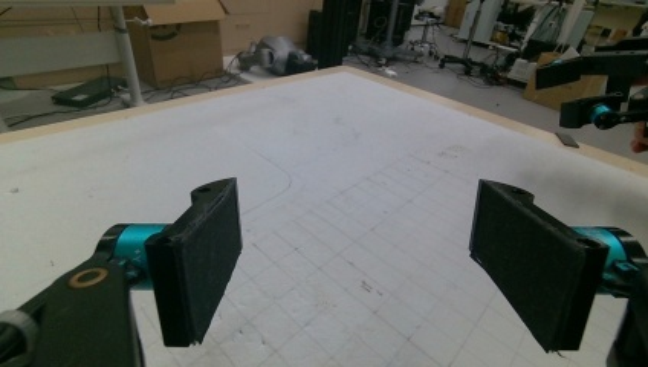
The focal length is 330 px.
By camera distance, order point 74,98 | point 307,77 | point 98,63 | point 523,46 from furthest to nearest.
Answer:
point 523,46 → point 74,98 → point 98,63 → point 307,77

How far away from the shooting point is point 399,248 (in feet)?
0.827

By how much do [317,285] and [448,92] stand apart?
294.8 cm

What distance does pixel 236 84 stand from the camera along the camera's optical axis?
7.890 ft

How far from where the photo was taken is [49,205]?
0.832 ft

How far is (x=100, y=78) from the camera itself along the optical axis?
2131 millimetres

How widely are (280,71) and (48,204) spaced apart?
2.412 metres

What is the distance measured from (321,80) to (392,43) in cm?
351.9

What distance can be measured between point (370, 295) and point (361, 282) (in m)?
0.012

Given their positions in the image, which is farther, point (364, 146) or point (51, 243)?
point (364, 146)

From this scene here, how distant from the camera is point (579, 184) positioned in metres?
0.363

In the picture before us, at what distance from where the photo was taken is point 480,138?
1.446 ft

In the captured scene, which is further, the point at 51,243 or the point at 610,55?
the point at 610,55

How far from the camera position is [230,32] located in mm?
2763

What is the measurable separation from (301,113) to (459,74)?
338.8 cm

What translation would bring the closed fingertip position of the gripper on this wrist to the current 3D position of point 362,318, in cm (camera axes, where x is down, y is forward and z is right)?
(7.4, 8.6, 1.4)

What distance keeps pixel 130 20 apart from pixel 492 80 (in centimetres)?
306.7

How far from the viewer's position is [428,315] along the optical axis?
206 mm

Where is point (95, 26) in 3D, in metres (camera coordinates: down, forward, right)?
(-0.991, 2.076, -1.445)

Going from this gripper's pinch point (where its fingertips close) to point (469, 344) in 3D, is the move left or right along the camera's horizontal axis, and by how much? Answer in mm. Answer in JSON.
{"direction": "right", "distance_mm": 75}

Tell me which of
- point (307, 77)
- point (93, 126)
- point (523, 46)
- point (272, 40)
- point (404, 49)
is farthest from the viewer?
point (404, 49)

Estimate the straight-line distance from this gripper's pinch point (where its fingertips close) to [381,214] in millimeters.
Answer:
176

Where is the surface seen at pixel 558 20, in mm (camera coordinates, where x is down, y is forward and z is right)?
(-1450, 2925, 2083)

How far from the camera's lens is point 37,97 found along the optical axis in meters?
1.946

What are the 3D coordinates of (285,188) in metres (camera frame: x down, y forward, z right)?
(0.005, 0.302, -0.036)

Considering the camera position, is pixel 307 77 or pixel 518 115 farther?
pixel 518 115

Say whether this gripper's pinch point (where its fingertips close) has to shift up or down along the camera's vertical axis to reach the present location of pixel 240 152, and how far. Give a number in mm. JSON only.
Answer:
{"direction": "up", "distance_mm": 41}
